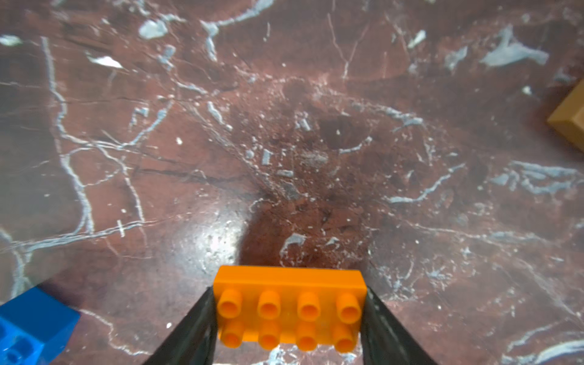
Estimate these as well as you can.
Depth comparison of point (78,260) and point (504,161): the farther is point (78,260).
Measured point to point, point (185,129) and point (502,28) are 14.6cm apart.
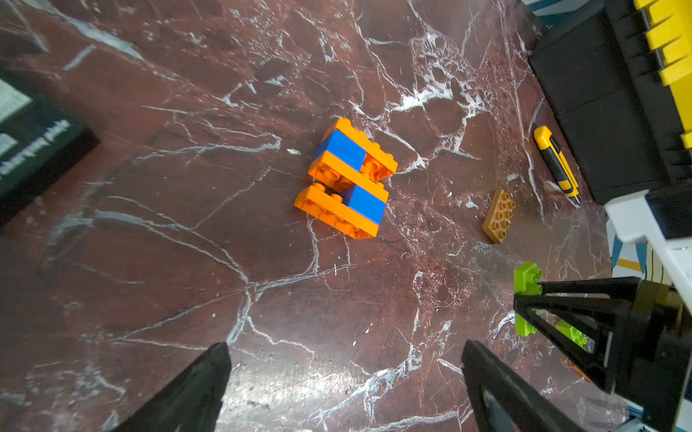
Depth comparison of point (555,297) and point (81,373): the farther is point (555,297).
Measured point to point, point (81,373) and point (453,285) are 30.0cm apart.
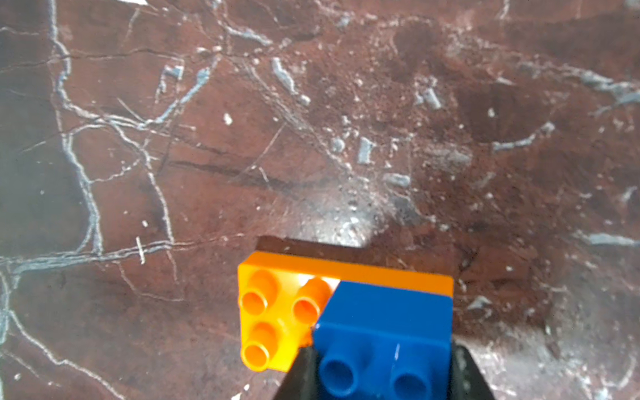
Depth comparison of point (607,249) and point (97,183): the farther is point (97,183).
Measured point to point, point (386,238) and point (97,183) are 10.4cm apart.
